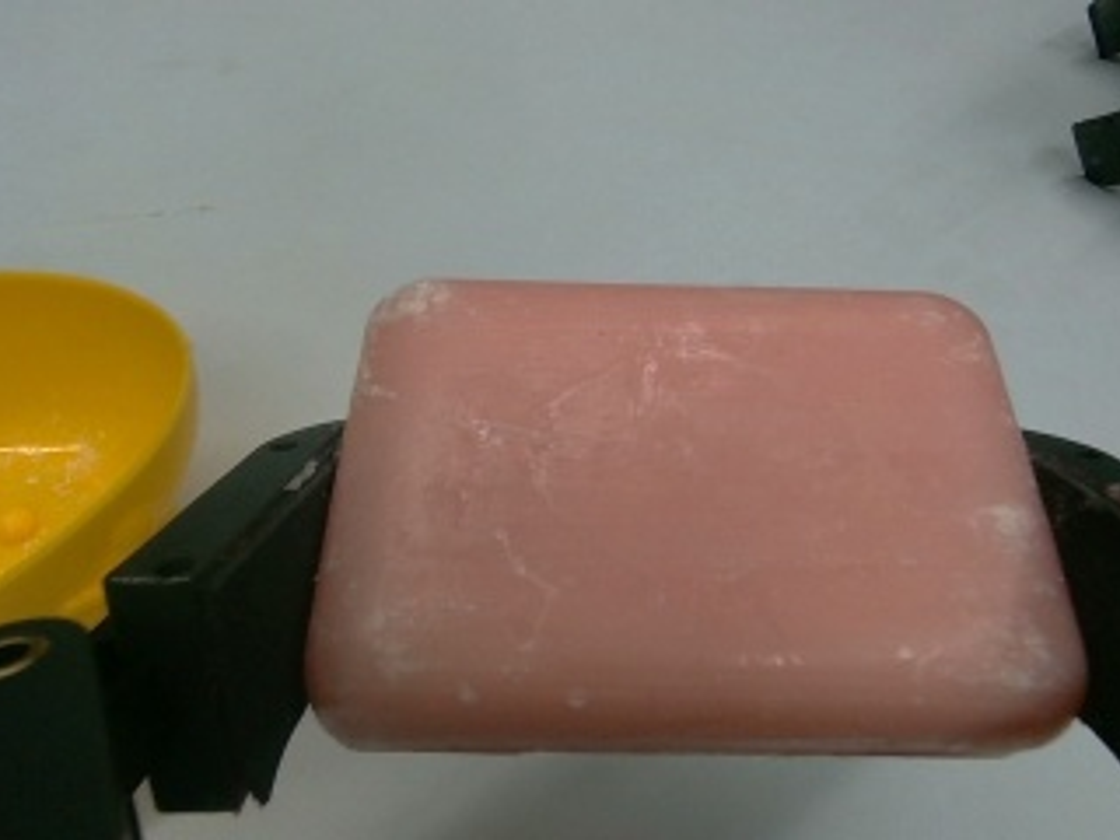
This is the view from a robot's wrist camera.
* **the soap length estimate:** 2.8 in
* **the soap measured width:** 1.9 in
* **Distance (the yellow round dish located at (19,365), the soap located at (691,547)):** 5.9 in
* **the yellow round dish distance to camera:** 5.9 in
